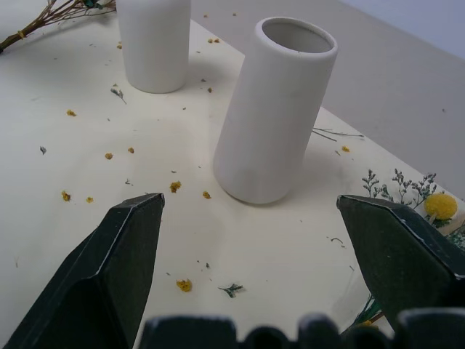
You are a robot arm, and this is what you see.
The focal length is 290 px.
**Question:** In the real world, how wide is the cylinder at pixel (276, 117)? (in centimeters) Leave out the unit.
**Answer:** 6

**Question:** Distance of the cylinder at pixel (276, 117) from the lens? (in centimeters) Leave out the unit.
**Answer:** 20

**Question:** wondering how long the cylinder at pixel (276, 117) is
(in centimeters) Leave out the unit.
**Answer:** 15

